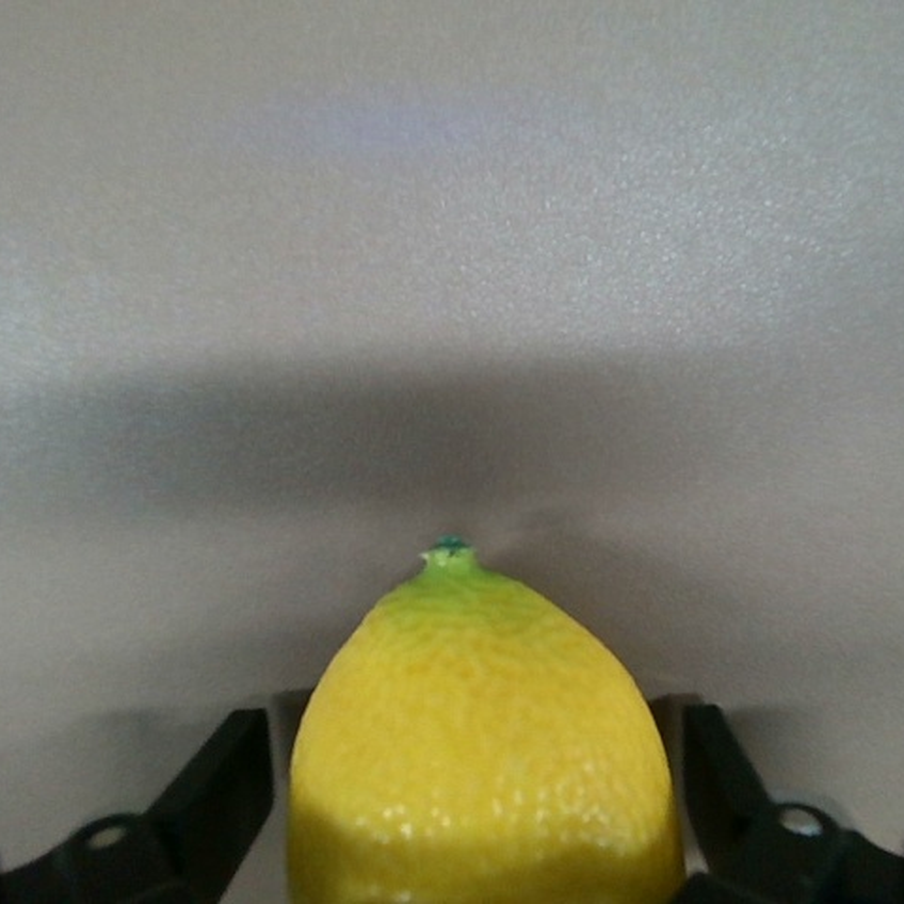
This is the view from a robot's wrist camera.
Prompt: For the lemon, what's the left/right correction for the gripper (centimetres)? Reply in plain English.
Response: My estimate is 0.4 centimetres to the right.

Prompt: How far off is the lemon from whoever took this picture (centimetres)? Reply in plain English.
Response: Approximately 9.8 centimetres.

